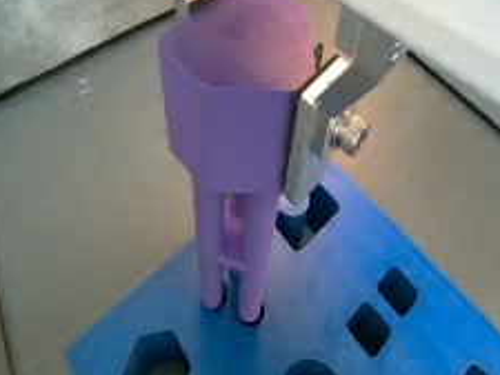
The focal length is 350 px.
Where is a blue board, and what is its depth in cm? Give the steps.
Location: (358, 316)
Edge pixels: (96, 323), (490, 323)
Span in pixels = 490 − 96 = 394 px
True span ≈ 26.2 cm
Distance = focal length × true span ÷ span in pixels = 350 × 26.2 ÷ 394 = 23.3 cm
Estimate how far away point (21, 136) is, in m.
0.378
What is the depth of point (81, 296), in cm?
29.4
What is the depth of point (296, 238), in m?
0.294
